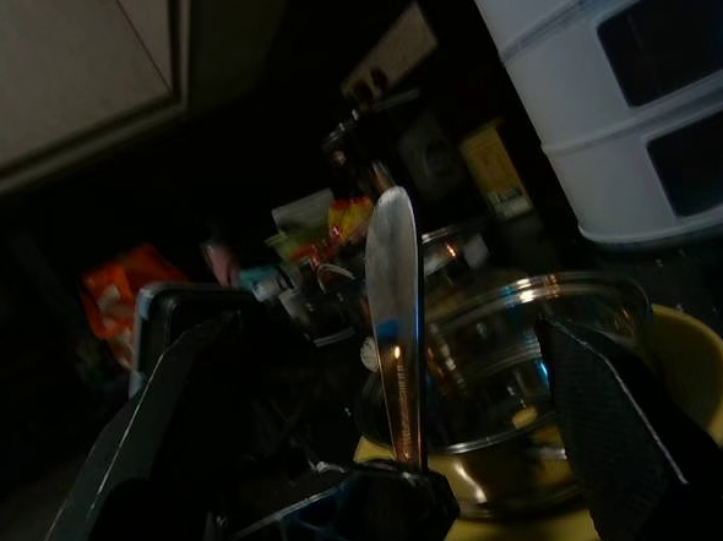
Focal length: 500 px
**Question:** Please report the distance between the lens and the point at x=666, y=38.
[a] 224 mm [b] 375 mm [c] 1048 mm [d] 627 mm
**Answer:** [b] 375 mm

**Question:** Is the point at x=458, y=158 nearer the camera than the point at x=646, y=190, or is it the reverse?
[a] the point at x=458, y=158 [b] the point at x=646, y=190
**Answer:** [b] the point at x=646, y=190

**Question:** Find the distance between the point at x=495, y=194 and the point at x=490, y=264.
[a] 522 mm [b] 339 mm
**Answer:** [b] 339 mm

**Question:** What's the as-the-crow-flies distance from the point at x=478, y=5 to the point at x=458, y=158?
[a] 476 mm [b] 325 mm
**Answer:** [b] 325 mm

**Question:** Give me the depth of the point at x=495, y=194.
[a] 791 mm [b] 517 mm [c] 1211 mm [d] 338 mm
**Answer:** [a] 791 mm

